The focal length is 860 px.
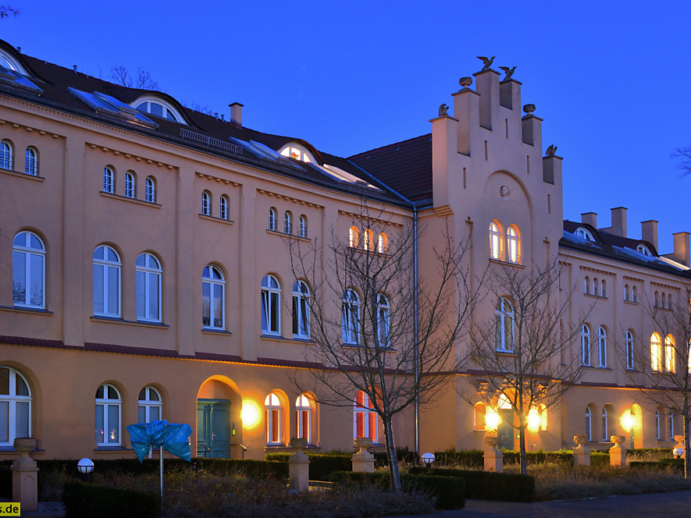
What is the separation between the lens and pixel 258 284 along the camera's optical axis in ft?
98.1

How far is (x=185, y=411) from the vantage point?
1052 inches

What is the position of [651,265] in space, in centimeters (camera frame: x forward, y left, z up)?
(4939, -1745, -38)

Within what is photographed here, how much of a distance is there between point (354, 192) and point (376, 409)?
14329mm

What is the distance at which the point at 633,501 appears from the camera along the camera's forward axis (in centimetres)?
2414

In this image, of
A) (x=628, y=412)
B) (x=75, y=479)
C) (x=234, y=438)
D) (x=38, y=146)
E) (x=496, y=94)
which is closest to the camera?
(x=75, y=479)

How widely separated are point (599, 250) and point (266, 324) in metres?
22.3

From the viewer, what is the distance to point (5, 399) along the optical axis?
22634mm

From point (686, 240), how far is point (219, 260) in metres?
40.2

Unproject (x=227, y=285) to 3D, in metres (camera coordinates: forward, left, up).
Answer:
(28.94, 3.97, -0.88)

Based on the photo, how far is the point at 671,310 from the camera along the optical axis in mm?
49031

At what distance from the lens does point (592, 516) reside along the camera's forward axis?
19.9 meters

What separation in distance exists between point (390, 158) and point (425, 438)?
1351 centimetres

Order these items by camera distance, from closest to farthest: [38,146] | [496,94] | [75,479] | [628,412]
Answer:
[75,479]
[38,146]
[496,94]
[628,412]

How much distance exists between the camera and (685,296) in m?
52.3

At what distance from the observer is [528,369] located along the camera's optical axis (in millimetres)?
35868

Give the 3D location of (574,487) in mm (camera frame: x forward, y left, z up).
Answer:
(24632, -6512, -6525)

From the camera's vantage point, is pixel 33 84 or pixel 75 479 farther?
pixel 33 84

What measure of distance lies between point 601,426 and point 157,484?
101 feet

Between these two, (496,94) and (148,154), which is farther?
(496,94)

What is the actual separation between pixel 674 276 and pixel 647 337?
477 centimetres

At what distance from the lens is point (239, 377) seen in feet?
93.7

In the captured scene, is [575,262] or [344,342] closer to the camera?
[344,342]
